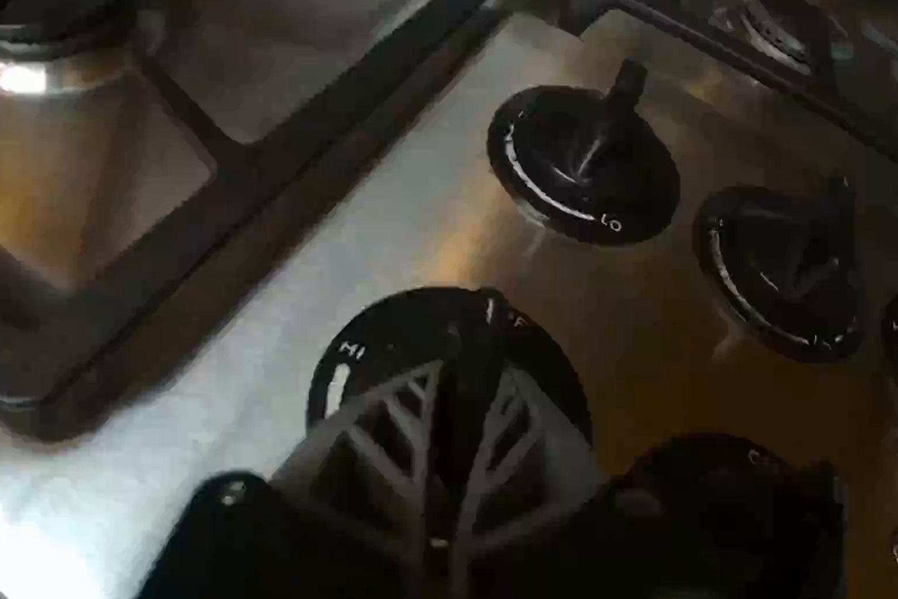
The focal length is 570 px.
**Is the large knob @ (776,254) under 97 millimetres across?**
yep

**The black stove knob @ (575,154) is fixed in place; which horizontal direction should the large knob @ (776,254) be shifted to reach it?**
left

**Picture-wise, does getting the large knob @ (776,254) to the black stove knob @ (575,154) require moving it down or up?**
up

